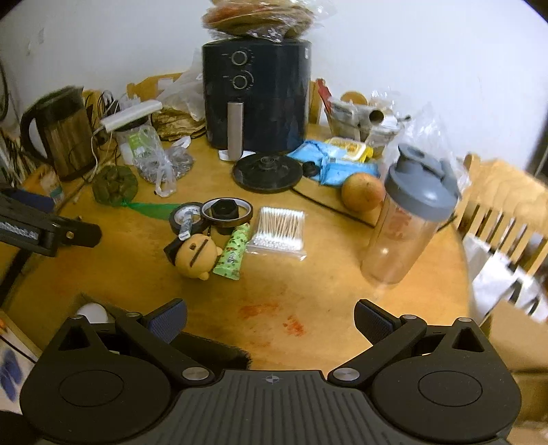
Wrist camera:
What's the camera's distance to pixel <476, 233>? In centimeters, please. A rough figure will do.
52
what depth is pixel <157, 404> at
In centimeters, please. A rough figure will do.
4
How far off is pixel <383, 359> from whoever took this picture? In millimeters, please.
63
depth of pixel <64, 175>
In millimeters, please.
537
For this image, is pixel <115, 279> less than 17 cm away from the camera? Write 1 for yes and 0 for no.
0
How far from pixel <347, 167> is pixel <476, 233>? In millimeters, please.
401
